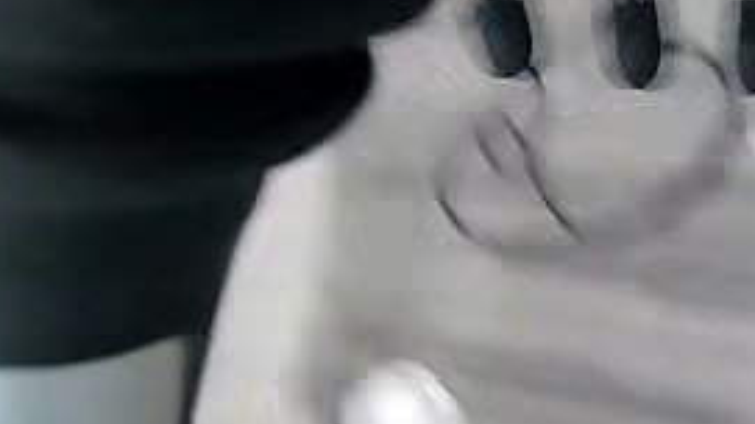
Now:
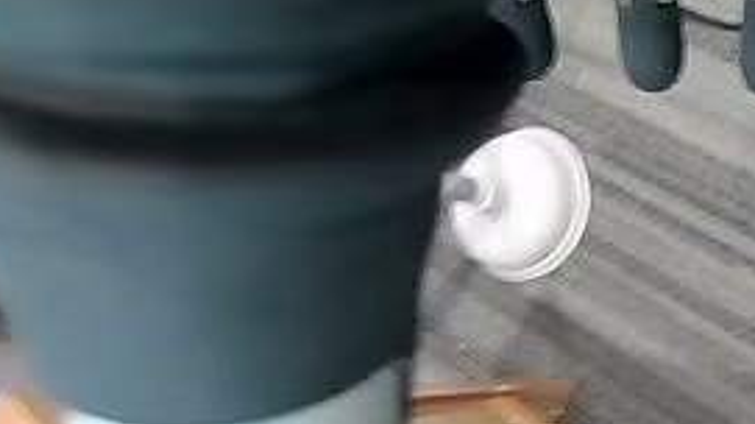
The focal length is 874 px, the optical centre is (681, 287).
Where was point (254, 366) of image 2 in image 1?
on the gripper
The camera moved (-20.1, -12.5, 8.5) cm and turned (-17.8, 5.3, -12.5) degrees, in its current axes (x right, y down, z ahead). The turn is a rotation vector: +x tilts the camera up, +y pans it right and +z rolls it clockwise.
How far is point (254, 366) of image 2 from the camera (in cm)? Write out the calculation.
Match in image 1: it moves with the camera, so can't triangulate
Depth ≈ 5.2 cm
